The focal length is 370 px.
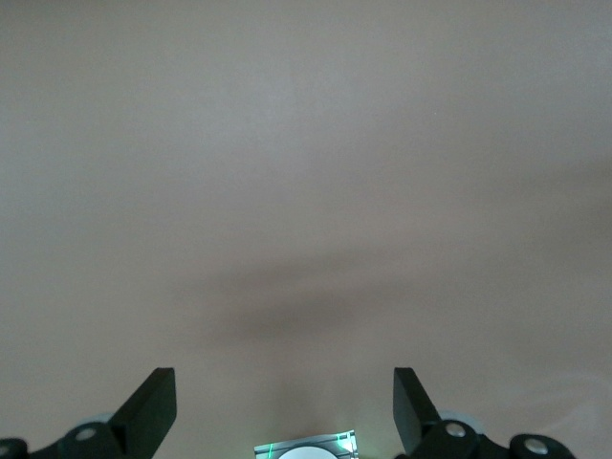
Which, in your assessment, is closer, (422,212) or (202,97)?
(202,97)

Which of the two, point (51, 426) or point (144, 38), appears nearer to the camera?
point (144, 38)

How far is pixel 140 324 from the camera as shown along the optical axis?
647 millimetres

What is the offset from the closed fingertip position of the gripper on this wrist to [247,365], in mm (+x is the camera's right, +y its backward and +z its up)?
(-101, -503, -176)

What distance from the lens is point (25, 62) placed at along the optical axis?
1.858 ft

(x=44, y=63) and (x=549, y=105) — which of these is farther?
(x=549, y=105)

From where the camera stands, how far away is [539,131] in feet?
2.01

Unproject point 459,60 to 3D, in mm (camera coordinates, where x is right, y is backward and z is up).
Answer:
(241, -589, 277)

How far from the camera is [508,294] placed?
66.2cm

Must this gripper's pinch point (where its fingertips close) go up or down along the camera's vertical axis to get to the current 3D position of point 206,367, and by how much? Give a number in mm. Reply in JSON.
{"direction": "down", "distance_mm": 179}

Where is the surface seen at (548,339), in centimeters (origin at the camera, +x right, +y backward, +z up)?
(44.4, -68.1, -19.7)

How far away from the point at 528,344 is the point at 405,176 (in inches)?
15.47

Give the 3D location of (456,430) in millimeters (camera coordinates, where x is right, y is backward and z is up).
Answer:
(41, -103, -55)

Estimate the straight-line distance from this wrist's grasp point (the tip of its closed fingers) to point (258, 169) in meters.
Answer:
0.48

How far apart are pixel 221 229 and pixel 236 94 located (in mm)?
219

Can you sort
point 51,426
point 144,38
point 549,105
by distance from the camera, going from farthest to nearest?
1. point 51,426
2. point 549,105
3. point 144,38

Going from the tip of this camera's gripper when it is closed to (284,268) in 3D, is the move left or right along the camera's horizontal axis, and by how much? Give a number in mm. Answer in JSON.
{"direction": "left", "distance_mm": 32}

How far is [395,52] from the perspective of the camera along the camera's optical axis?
583mm

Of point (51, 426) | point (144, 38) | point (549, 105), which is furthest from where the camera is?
point (51, 426)

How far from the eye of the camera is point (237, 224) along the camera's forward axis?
622mm

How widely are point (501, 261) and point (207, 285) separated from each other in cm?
51.7

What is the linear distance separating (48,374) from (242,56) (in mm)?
645

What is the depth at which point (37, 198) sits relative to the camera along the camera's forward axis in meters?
0.60

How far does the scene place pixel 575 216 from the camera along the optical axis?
64.1 cm

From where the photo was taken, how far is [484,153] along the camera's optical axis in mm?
616

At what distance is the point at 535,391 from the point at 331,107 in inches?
25.53

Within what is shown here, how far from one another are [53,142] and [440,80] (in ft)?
2.07
